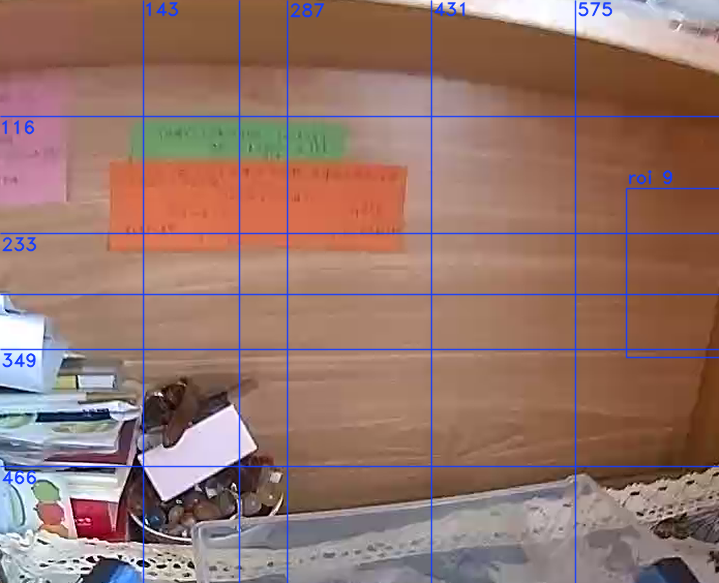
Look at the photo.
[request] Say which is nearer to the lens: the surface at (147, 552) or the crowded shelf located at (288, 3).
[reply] In the comparison between the surface at (147, 552) and the crowded shelf located at (288, 3), the closer to the camera is the crowded shelf located at (288, 3).
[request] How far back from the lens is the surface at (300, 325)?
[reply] The surface at (300, 325) lies at roughly 460 mm from the camera.
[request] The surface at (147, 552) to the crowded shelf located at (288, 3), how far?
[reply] The vector from the surface at (147, 552) to the crowded shelf located at (288, 3) has a length of 308 mm.
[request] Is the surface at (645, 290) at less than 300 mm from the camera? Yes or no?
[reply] No
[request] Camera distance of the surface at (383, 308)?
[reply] The surface at (383, 308) lies at roughly 472 mm from the camera.
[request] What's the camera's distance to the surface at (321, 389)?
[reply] The camera is separated from the surface at (321, 389) by 474 mm.
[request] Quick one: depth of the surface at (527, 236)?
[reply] Seen from the camera, the surface at (527, 236) lies at a depth of 484 mm.
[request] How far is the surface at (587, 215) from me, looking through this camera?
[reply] The surface at (587, 215) lies at roughly 492 mm from the camera.
